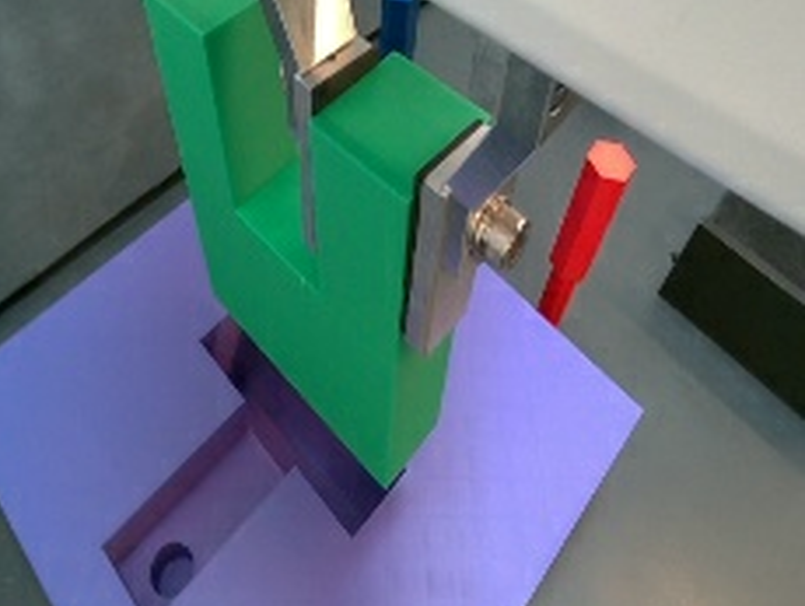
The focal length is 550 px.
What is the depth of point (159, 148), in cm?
37.2
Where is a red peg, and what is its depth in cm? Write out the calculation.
Location: (607, 169)
Opposite edges: (564, 224), (599, 239)
Size in pixels = √((599 − 564)² + (239 − 224)²) = 38 px
Physical size ≈ 1.8 cm
Depth = focal length × physical size ÷ size in pixels = 550 × 1.8 ÷ 38 = 26.1 cm
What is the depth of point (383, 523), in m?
0.229
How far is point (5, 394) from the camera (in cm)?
24.7
